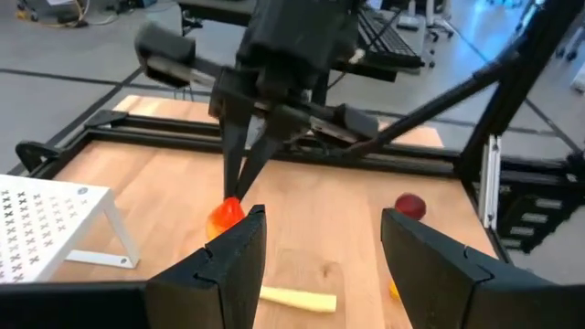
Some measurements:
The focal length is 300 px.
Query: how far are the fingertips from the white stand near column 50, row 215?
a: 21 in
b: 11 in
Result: b
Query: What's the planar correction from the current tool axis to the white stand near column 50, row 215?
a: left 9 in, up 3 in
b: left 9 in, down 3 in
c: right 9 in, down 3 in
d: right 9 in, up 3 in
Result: b
